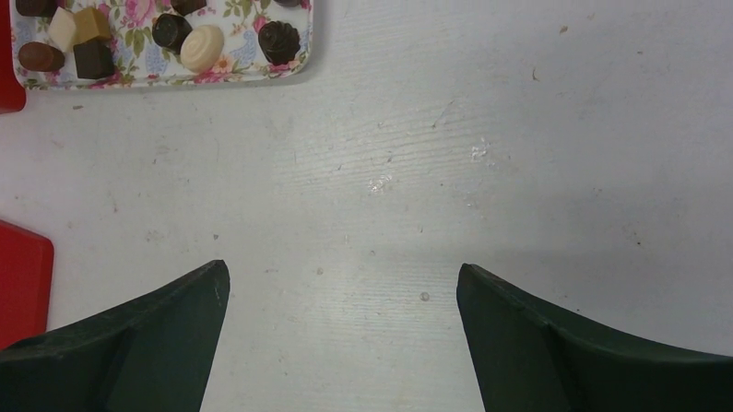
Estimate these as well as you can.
### In the camera's view, which direction should the gripper travel to get farther from the cream square at (64, 31), left or right?
right

### Does the dark square at (90, 52) appear somewhere other than left of the photo's centre?
no

